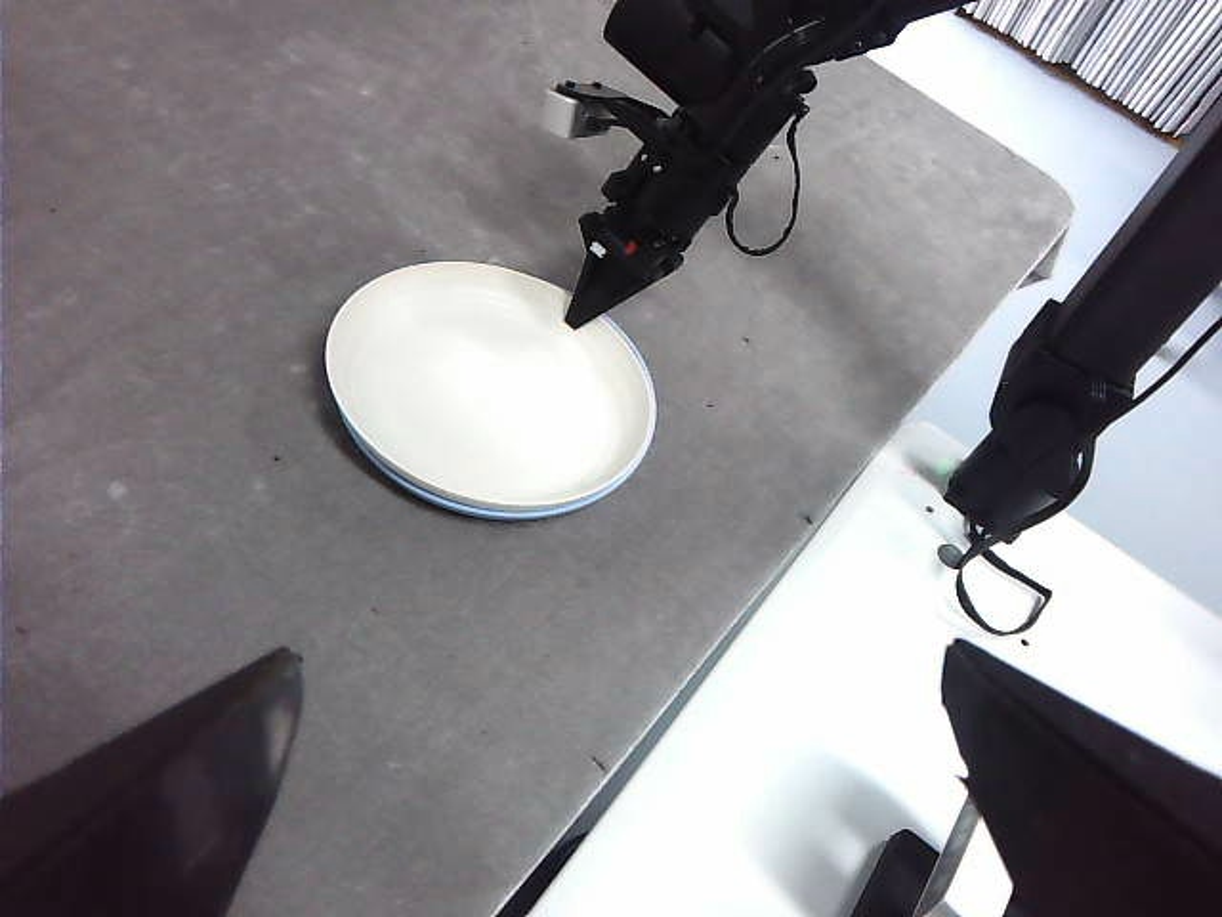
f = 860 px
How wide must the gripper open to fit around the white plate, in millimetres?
205 mm
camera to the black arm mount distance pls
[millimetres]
530 mm
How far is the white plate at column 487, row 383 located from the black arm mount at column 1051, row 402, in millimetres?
350 mm
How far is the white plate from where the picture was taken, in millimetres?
564 mm
